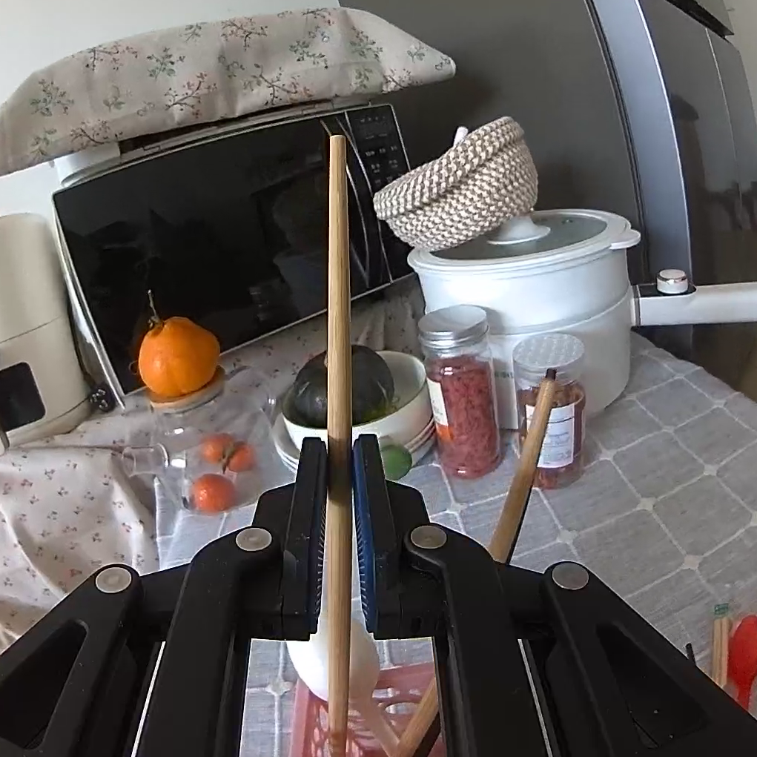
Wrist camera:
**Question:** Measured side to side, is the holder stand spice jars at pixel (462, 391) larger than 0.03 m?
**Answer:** Yes

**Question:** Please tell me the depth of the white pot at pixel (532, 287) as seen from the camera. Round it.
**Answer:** About 0.35 m

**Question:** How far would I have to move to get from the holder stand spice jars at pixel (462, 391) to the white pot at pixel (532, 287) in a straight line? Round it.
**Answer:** About 0.10 m

